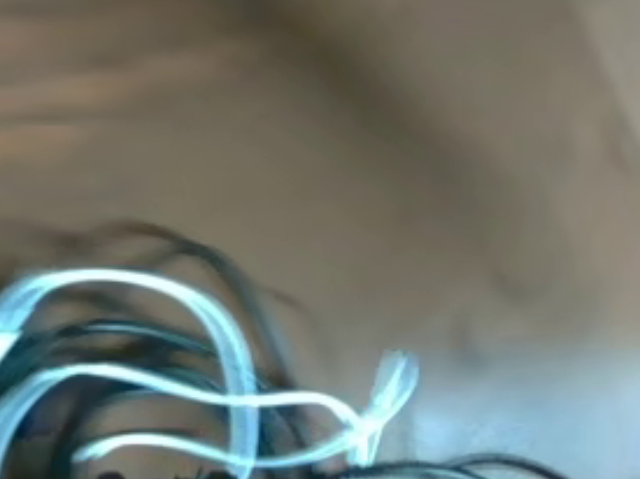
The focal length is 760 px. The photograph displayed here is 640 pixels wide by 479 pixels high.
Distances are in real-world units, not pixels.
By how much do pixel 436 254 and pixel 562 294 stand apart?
0.167m

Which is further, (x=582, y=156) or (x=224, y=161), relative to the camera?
(x=582, y=156)

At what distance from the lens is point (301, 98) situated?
1.349 ft

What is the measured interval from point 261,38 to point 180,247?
5.60 inches

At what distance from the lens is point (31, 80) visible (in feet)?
0.901

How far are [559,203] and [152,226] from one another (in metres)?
0.430

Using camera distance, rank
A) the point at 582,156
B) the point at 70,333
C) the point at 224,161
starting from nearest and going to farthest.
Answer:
the point at 70,333 < the point at 224,161 < the point at 582,156

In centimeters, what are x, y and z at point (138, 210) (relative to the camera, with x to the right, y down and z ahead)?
(-7.3, -1.2, 29.8)

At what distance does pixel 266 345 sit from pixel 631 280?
1.587 ft

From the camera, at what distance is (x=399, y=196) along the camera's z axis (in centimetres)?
45.9

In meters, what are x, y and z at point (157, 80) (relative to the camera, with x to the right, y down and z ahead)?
(-0.072, -0.071, 0.328)

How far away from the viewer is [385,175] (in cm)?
45.5

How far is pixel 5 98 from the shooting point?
0.263m

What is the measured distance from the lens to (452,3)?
1.975 ft

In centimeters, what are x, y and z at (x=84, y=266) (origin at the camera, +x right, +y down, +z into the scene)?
(-8.7, 1.0, 27.0)

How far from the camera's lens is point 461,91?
0.567 m

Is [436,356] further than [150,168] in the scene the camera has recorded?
Yes

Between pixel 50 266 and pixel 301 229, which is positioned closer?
pixel 50 266

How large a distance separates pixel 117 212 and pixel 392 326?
17.9 centimetres

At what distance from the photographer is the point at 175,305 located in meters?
0.300

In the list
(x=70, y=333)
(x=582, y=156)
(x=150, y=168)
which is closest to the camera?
(x=70, y=333)

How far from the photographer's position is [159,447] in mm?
274

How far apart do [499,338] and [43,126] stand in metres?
0.330
